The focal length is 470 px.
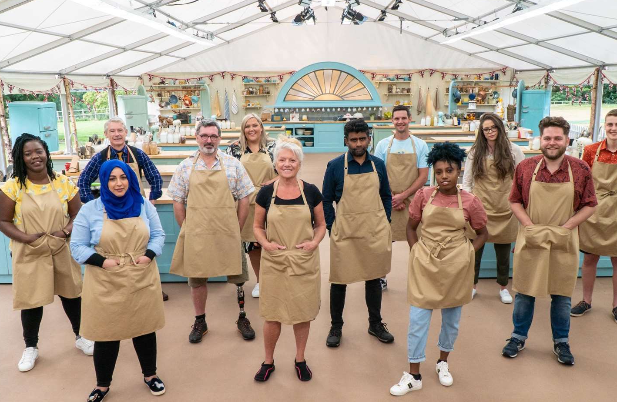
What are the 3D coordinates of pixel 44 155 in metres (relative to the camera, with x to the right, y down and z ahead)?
(-1.61, -0.28, 2.93)

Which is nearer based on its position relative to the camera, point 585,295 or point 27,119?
point 585,295

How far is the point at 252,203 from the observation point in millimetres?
3634

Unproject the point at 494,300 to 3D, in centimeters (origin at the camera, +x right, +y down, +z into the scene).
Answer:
(156, 84, 389)

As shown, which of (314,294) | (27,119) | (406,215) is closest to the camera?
(314,294)

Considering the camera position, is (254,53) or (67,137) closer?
(67,137)

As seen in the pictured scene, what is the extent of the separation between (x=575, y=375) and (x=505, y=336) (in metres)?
0.55

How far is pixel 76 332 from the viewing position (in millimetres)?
3301

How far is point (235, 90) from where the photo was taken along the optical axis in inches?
591

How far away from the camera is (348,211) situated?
9.91 feet

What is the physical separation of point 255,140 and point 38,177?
1484 millimetres

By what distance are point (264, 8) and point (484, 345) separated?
9002mm

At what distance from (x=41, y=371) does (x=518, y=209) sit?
317cm

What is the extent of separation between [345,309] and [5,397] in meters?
2.29

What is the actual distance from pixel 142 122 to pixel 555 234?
10.3m

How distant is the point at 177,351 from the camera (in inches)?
127

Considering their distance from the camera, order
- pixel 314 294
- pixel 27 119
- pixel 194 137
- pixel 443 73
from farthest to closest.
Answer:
1. pixel 443 73
2. pixel 194 137
3. pixel 27 119
4. pixel 314 294

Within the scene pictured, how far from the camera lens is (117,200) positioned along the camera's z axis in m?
2.45

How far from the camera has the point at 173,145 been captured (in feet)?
28.3

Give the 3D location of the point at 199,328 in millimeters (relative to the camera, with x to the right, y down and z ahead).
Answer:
(-771, 903, 3388)

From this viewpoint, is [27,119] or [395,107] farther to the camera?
[27,119]

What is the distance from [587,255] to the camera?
357 cm

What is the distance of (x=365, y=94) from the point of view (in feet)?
47.6
